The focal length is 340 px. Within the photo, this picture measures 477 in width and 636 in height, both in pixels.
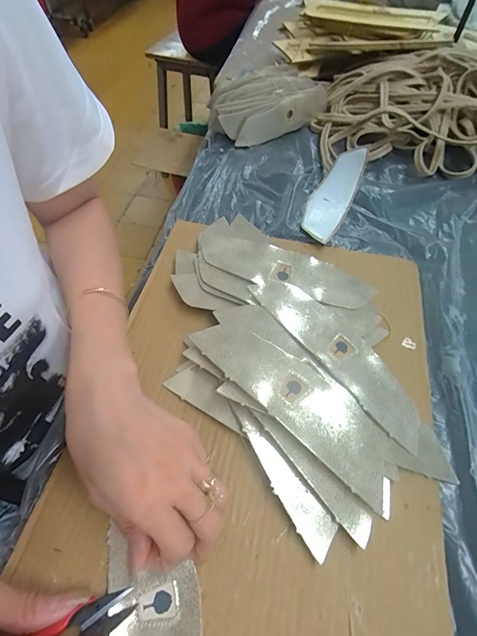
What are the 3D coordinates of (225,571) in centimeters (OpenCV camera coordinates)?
(-0.9, 17.1, 23.2)

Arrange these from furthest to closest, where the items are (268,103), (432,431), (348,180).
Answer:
(268,103) → (348,180) → (432,431)

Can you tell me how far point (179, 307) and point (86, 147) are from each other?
0.523 feet

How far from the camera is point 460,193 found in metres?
0.45

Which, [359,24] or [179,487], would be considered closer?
[179,487]

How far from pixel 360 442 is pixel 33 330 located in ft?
0.81

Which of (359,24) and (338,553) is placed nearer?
(338,553)

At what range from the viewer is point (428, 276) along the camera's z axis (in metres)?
0.37

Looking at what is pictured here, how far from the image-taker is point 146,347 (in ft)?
1.07

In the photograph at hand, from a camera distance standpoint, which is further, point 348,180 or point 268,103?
point 268,103

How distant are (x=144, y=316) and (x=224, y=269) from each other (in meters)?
0.09

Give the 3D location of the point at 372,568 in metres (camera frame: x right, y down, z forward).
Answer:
(0.092, 0.171, 0.234)

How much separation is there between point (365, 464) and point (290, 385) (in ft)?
0.26

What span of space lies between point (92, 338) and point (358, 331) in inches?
9.20

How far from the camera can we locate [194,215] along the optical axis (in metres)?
0.43

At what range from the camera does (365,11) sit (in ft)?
1.86

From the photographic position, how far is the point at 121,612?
0.21m

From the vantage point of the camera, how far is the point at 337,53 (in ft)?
1.96

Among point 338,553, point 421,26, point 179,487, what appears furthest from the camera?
point 421,26

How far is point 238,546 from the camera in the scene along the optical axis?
24.0cm

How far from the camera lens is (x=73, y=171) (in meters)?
0.28

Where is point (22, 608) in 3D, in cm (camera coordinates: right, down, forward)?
(-12.4, 16.7, 19.7)

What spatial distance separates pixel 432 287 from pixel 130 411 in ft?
1.06
